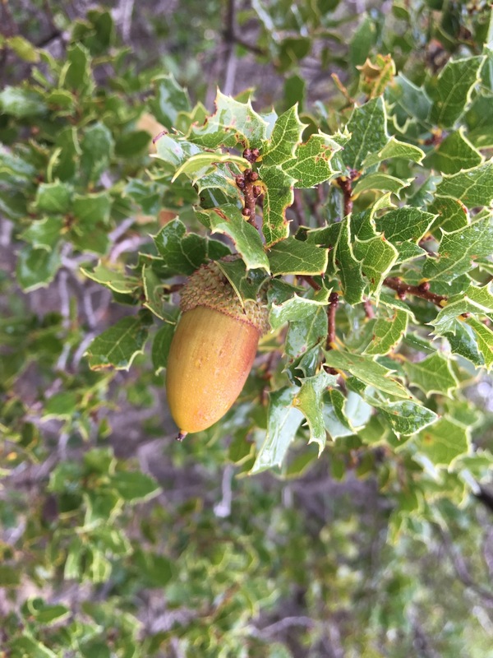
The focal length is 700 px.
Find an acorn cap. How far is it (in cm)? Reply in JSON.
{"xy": [222, 298], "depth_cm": 11.6}
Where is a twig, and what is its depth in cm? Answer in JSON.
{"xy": [250, 187], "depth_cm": 10.8}
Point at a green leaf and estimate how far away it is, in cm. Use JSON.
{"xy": [278, 429], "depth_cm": 12.1}
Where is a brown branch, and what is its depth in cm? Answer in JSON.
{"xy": [414, 290], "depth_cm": 11.9}
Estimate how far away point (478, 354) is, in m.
0.12
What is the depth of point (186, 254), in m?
0.12
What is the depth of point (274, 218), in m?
0.11
